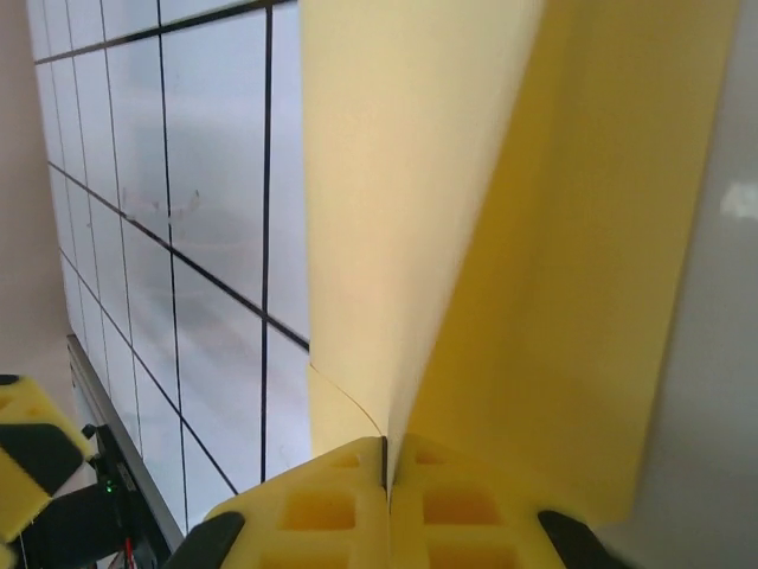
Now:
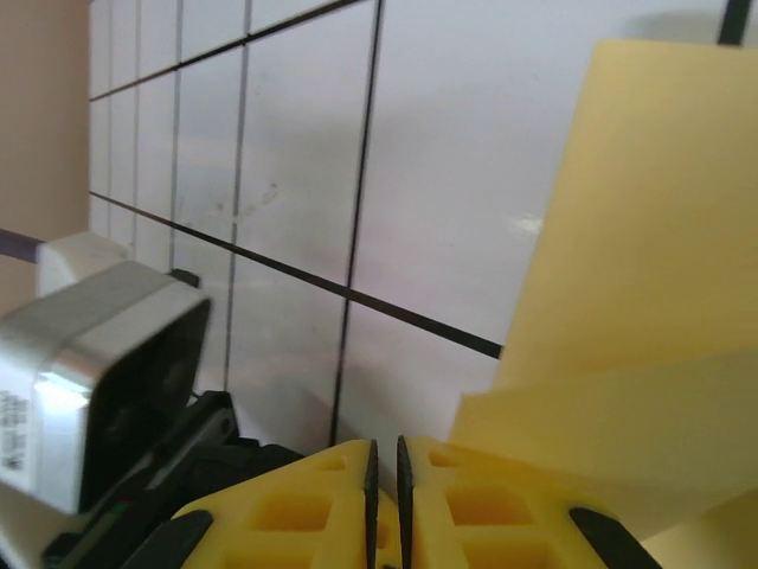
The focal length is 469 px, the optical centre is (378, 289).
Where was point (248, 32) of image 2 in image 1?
[160, 23]
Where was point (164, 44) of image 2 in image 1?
[90, 22]
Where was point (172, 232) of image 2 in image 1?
[120, 221]
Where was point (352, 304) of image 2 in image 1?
[268, 324]
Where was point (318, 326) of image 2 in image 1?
[243, 339]
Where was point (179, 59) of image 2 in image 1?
[105, 38]
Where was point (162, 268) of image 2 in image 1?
[117, 255]
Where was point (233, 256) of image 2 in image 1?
[171, 256]
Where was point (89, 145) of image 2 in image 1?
[41, 113]
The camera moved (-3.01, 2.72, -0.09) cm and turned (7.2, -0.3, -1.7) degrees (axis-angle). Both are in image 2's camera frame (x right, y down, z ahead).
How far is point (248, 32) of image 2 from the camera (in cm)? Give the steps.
In image 1: (160, 23)
Lens distortion: small
With the camera's turn undone = (160, 23) rotated by (-7.2, 0.3, 1.7) degrees = (183, 91)
Parallax in x = 183 − 248 = -65 px
Pixels from centre = 183 − 378 = -195 px
Depth = (focal length × move right − pixels from centre × move ahead) / parallax = (469 × (-3.01) − (-195) × (-0.09)) / (-65) = (-1411.69 − 17.55) / (-65) = -1429.24 / (-65) = 22.0 cm
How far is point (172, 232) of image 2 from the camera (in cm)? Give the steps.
In image 1: (120, 221)
Lens distortion: small
With the camera's turn undone = (120, 221) rotated by (-7.2, 0.3, 1.7) degrees = (127, 273)
Parallax in x = 127 − 172 = -45 px
Pixels from centre = 127 − 378 = -251 px
Depth = (focal length × move right − pixels from centre × move ahead) / parallax = (469 × (-3.01) − (-251) × (-0.09)) / (-45) = (-1411.69 − 22.59) / (-45) = -1434.28 / (-45) = 31.9 cm
